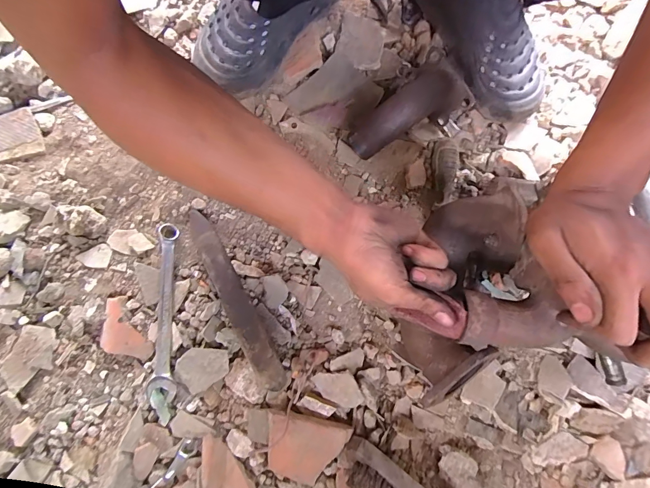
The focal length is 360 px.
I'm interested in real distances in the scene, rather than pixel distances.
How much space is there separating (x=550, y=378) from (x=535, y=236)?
0.773ft

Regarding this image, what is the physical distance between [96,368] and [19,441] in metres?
0.107

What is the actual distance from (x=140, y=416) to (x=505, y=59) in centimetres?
62.3

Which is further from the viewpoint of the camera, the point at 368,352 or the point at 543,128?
the point at 543,128

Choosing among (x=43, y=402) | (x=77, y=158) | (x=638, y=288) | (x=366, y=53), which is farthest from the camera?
(x=366, y=53)

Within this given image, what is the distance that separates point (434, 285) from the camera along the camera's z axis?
0.331 metres

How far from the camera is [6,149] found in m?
0.450

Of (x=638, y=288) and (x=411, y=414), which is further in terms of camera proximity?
(x=411, y=414)

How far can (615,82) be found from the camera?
0.949 feet

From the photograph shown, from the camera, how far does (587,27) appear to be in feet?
1.925

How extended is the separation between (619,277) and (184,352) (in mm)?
409

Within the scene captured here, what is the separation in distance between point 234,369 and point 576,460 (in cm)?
40.7

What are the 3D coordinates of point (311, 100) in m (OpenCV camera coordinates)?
(-0.021, -0.201, 0.511)

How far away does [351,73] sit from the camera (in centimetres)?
52.3

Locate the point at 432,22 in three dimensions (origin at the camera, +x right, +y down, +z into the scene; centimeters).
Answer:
(14.9, -31.5, 53.5)

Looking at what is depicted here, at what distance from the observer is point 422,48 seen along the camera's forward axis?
539 mm

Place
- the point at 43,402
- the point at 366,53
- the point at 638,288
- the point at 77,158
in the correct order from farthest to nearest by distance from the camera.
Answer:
the point at 366,53 → the point at 77,158 → the point at 43,402 → the point at 638,288

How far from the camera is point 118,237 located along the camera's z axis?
0.439 metres

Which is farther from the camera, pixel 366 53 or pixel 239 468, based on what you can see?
pixel 366 53

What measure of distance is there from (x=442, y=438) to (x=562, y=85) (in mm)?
511

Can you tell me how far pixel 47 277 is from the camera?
41.4 centimetres

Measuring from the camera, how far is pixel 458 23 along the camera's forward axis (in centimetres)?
50.1

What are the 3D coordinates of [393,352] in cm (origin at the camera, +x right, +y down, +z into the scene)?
(7.9, 12.8, 44.1)
